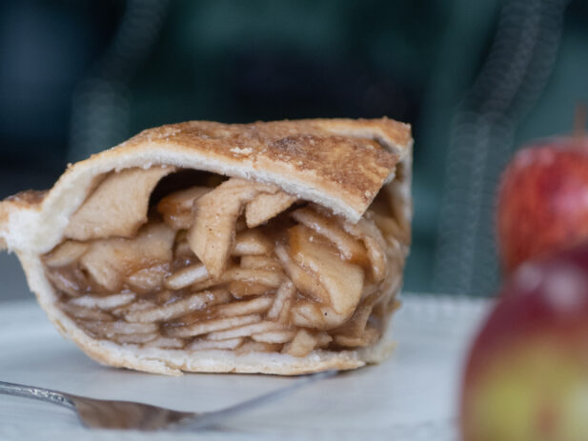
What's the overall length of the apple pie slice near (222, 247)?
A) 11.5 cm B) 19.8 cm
A) 11.5 cm
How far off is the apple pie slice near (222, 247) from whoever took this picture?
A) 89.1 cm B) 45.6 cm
B) 45.6 cm
